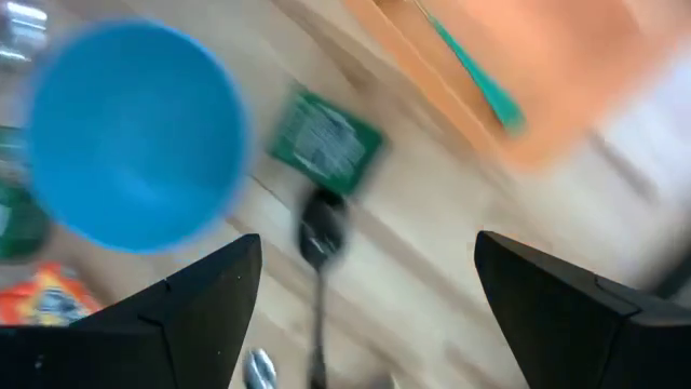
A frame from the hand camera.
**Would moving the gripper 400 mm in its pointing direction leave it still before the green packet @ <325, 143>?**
Nope.

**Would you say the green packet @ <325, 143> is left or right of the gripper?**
Left.

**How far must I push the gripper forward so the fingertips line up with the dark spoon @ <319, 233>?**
167 mm.

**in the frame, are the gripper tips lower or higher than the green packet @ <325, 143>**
Lower.

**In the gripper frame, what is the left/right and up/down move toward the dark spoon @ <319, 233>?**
Left 31 mm and down 79 mm.

